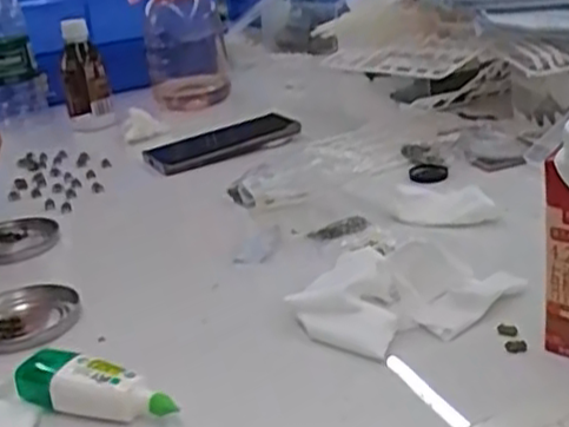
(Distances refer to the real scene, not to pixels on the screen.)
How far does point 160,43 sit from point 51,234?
482mm

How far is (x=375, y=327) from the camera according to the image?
0.486m

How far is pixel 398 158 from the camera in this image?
780mm

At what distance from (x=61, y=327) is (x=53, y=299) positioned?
50 millimetres

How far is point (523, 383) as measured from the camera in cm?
42.9

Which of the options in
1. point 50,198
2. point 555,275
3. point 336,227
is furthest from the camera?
point 50,198

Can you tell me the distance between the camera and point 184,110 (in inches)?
44.78

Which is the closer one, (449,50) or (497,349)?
(497,349)

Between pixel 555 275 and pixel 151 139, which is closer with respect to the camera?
pixel 555 275

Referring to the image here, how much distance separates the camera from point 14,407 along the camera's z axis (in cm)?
45.0

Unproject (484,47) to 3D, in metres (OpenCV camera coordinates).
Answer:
(0.205, -0.169, 0.812)

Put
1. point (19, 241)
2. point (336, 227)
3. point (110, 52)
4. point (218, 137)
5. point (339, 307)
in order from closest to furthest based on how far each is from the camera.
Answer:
point (339, 307) < point (336, 227) < point (19, 241) < point (218, 137) < point (110, 52)

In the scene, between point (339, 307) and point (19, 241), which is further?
point (19, 241)

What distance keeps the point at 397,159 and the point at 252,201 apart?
169mm

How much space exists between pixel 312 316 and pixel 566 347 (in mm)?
152

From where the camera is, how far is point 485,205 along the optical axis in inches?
24.83

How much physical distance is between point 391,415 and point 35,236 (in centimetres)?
41.7

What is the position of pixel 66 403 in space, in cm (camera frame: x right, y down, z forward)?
(-12.2, 10.6, 45.1)

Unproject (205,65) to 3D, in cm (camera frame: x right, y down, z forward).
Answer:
(-12.3, -23.1, 125.4)

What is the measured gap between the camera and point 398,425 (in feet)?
1.330

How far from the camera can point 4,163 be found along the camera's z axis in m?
1.040

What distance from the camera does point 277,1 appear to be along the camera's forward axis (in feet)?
4.781

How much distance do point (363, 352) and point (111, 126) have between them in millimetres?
703
